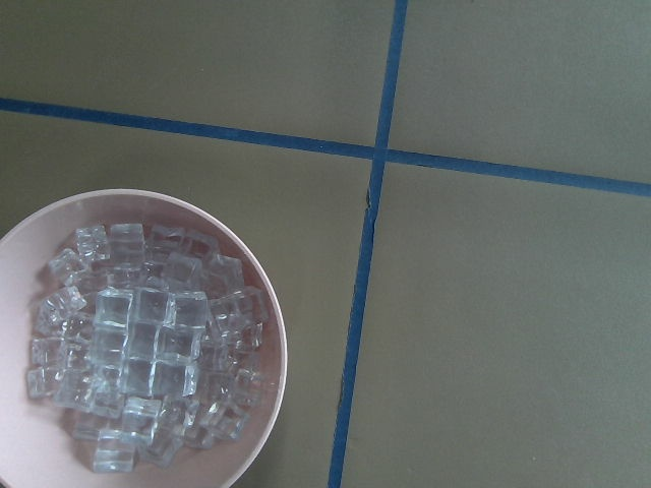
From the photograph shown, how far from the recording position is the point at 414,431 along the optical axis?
14.69 inches

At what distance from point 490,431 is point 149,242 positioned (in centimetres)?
30.0

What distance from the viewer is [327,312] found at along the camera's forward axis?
37.7 centimetres

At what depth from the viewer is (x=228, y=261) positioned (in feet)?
1.09

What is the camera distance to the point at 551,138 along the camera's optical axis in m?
0.38

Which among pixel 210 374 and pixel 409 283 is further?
pixel 409 283

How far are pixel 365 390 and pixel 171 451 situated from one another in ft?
0.49

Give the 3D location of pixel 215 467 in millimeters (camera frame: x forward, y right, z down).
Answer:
(310, -74, 148)

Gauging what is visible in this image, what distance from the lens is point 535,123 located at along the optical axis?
1.250ft

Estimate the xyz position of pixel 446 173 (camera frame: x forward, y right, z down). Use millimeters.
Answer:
(381, 96, -56)

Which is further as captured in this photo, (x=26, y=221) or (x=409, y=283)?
(x=409, y=283)

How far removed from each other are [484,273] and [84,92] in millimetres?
359

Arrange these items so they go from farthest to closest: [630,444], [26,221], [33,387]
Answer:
[630,444]
[33,387]
[26,221]

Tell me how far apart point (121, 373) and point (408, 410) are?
217 mm

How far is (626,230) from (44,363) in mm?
453

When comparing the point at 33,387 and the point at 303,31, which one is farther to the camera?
the point at 303,31

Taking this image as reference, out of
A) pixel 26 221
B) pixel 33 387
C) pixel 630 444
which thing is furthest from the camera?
pixel 630 444

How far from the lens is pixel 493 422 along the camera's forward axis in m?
0.37

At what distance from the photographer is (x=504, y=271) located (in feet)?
1.24

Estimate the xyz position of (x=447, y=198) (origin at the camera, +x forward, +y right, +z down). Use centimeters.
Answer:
(38.0, 9.7, -3.5)

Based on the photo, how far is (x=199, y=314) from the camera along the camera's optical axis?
0.32 meters

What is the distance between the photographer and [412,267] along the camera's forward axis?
14.89 inches

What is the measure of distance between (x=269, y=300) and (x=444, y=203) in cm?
16.5
